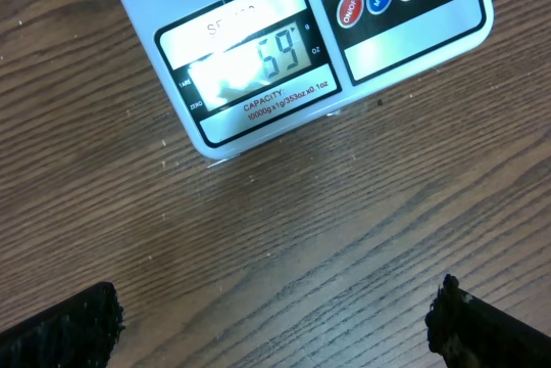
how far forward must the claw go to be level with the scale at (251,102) Roughly 8.3 centimetres.
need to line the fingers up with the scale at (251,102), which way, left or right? Left.
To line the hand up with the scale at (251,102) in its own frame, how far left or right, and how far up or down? 1.4 centimetres left, 3.9 centimetres up.
